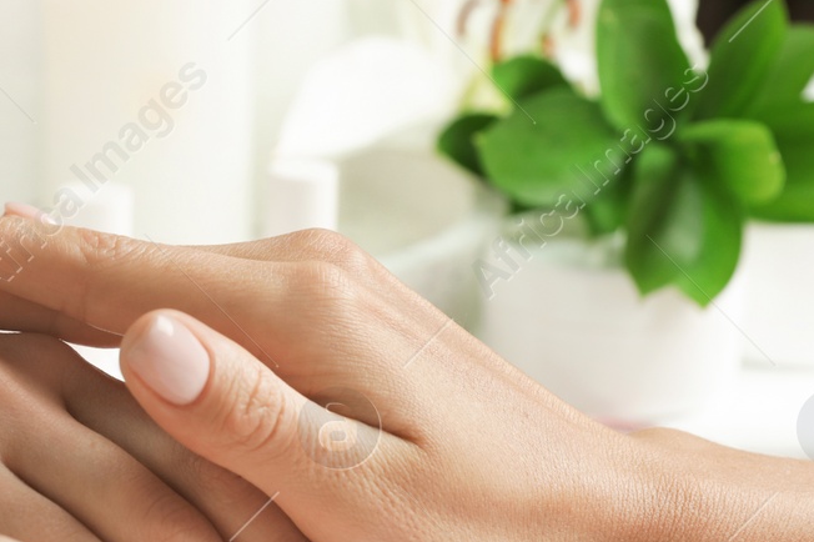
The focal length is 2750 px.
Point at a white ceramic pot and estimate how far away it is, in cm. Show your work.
Pixel: (608, 332)
Opposite edges: (482, 289), (732, 376)
Apparent span = sqrt((732 - 482)^2 + (376 - 289)^2) = 265 px
Real span: about 6.6 cm
Distance = focal length * real span / apparent span = 2750 * 6.6 / 265 = 68.5 cm
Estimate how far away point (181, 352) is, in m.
0.55
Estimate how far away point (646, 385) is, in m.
0.69
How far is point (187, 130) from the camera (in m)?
0.72
